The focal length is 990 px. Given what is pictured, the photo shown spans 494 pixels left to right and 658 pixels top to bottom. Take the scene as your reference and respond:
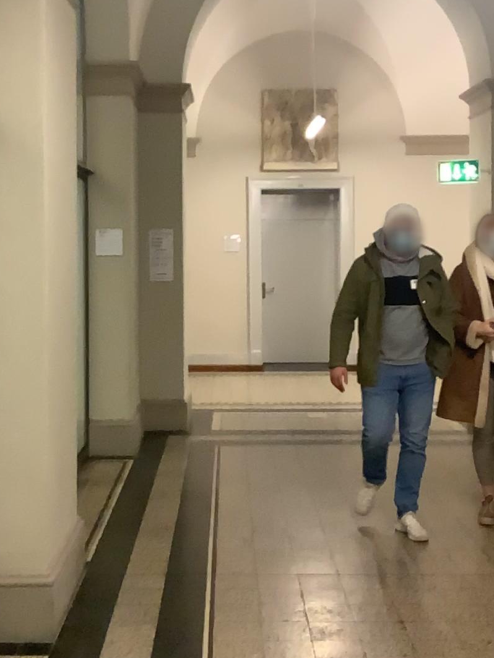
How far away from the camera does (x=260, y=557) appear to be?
5114mm

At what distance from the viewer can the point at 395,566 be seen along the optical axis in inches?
196

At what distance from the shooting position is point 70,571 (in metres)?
4.55

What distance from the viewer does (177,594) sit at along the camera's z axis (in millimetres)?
4593

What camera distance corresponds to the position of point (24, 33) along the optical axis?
397cm
